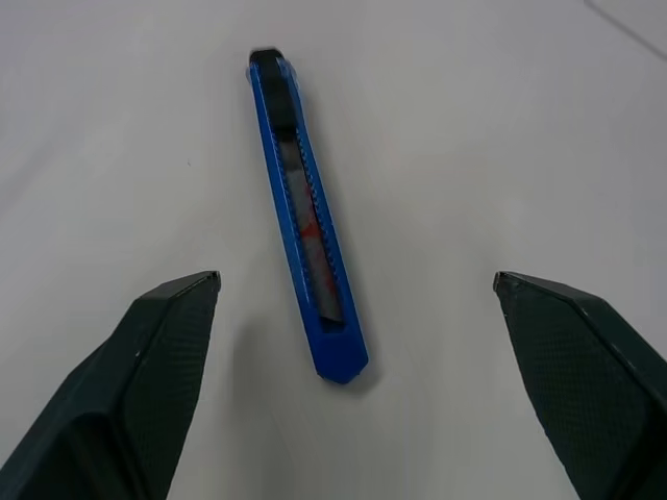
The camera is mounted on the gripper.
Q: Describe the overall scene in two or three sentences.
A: A slim blue utility knife with a black end lies on a plain, light grey surface. Two dark gripper fingers reach in from the lower left and lower right corners. A thin dark line crosses the upper right corner.
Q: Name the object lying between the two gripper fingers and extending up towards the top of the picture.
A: It is a utility knife with a retractable blade.
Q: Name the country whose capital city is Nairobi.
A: Nairobi is the capital of Kenya.
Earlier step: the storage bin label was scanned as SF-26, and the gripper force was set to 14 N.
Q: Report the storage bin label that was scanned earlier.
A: The storage bin label was SF-26.
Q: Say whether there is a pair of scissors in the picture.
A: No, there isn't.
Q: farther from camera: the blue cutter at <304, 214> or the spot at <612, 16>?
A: The spot at <612, 16>
